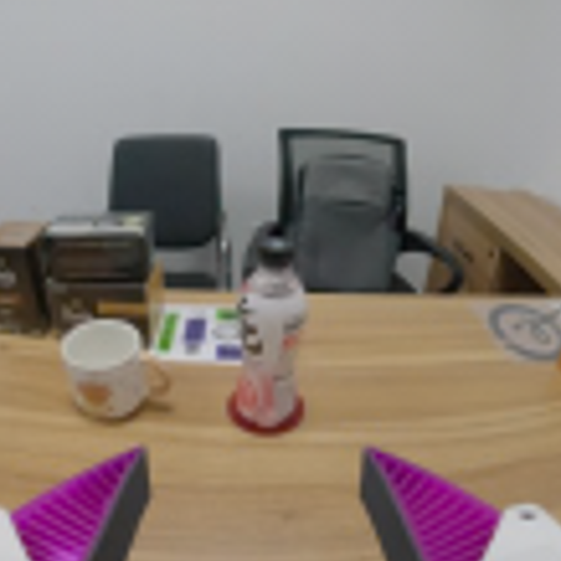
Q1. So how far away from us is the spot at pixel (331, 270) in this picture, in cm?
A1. 130.9 cm

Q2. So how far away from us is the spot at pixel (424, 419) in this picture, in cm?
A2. 51.3 cm

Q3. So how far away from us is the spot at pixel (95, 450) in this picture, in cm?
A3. 43.3 cm

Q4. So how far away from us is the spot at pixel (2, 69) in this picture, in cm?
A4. 141.9 cm

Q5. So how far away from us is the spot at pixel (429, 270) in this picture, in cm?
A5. 167.6 cm

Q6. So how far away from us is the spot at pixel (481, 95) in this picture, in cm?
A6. 166.7 cm

